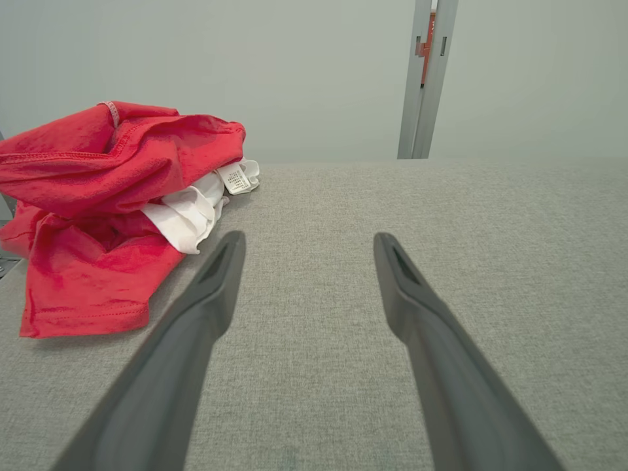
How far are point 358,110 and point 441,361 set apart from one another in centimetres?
71.1

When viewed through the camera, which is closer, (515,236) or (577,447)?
(577,447)

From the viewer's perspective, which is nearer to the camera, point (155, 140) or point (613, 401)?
point (613, 401)

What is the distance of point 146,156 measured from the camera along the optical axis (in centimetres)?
24.4

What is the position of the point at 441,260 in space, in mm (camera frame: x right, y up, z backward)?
(106, -21, -268)

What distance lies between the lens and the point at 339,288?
0.246 metres

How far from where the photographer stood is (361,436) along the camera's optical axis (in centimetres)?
17.2

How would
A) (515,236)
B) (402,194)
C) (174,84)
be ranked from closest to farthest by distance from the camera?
(515,236) → (402,194) → (174,84)

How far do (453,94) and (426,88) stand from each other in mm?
60

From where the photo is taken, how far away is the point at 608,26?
1.998ft

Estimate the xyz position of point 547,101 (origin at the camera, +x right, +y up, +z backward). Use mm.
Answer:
(513, 294, -694)

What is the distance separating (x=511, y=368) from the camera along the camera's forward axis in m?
0.197

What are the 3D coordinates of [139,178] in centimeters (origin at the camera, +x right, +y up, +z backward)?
(-13.7, 4.5, -24.2)

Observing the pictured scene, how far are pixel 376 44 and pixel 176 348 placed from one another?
2.346 feet

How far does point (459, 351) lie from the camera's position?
0.222 feet

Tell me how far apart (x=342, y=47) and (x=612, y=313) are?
2.026 feet

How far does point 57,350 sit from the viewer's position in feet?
0.699

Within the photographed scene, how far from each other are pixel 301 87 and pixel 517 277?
583 mm

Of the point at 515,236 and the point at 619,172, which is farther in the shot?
the point at 619,172

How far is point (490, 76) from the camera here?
2.186 feet

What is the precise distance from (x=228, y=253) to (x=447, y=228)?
0.258 meters

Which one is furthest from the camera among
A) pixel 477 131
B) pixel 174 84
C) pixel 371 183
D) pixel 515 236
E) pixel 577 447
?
pixel 477 131

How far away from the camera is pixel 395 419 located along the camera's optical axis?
0.178 m
